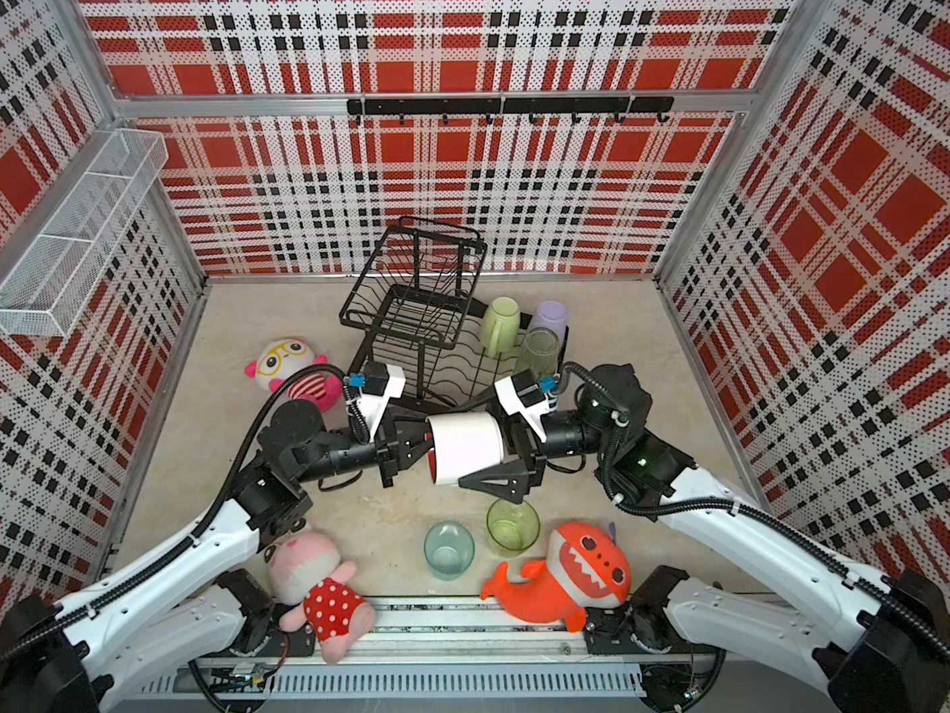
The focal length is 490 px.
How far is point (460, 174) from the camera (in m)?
1.07
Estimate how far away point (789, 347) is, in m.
0.86
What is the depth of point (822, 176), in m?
0.79
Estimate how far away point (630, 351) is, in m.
1.10
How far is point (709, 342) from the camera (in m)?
1.09
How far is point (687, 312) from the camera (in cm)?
117.7
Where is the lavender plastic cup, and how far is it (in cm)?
(552, 313), 96.2 cm
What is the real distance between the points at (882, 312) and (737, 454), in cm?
40.2
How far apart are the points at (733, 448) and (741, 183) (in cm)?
53.5
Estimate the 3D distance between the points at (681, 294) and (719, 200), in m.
0.24
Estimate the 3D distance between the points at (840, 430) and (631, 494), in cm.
47.8
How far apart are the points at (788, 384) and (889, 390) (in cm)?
18.5
